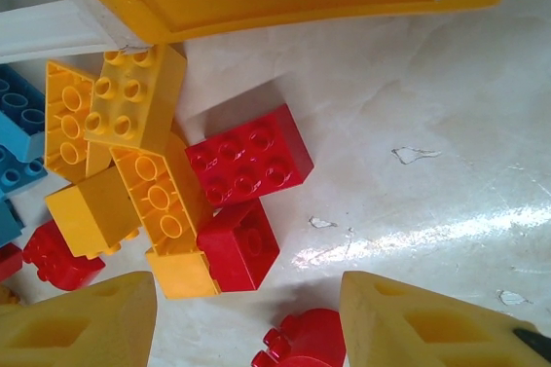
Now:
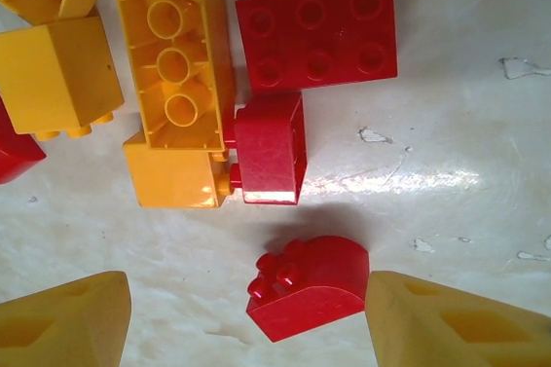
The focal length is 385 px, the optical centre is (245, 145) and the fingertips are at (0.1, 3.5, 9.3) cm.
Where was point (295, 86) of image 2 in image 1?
[236, 200]
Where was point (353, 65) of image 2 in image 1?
[266, 182]
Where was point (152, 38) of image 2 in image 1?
[141, 181]
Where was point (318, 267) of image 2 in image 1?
[300, 338]
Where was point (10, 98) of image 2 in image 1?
[66, 234]
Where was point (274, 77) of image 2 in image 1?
[219, 197]
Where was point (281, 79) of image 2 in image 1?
[223, 198]
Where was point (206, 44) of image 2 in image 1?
[172, 181]
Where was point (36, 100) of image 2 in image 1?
[81, 233]
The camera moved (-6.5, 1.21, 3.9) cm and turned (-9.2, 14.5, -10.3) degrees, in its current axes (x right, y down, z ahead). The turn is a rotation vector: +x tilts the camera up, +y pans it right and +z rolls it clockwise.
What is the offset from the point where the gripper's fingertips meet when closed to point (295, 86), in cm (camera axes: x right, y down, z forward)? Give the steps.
Match in image 1: (236, 200)
Lens distortion: small
With the camera's turn undone = (236, 200) rotated by (9.2, -14.5, 10.3) degrees = (132, 127)
Shift in x = 132 - 295 = -163 px
Pixels from centre = 132 - 245 = -113 px
Depth = (focal length * move right - pixels from centre * move ahead) / shift = (385 * (-6.5) - (-113) * 3.9) / (-163) = (-2502.5 - (-440.7)) / (-163) = -2061.8 / (-163) = 12.6 cm
Right of the camera = (x - centre x) * depth / focal length = (295 - 245) * 12.6 / 385 = 1.6 cm
Down from the camera = (y - centre y) * depth / focal length = (86 - 145) * 12.6 / 385 = -1.9 cm
Offset = (right, down, depth) - fingertips = (1.6, -1.9, 12.6) - (0.1, 3.5, 9.3) = (1.5, -5.4, 3.3) cm
Between the fingers? no
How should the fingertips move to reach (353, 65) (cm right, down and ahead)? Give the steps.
Match in image 1: (266, 182)
Lens distortion: small
With the camera's turn undone = (266, 182) rotated by (9.2, -14.5, 10.3) degrees = (166, 114)
Shift in x = 166 - 353 = -187 px
Pixels from centre = 166 - 245 = -79 px
Depth = (focal length * move right - pixels from centre * move ahead) / shift = (385 * (-6.5) - (-79) * 3.9) / (-187) = (-2502.5 - (-308.1)) / (-187) = -2194.4 / (-187) = 11.7 cm
Right of the camera = (x - centre x) * depth / focal length = (353 - 245) * 11.7 / 385 = 3.3 cm
Down from the camera = (y - centre y) * depth / focal length = (65 - 145) * 11.7 / 385 = -2.4 cm
Offset = (right, down, depth) - fingertips = (3.3, -2.4, 11.7) - (0.1, 3.5, 9.3) = (3.2, -5.9, 2.4) cm
Between the fingers? no
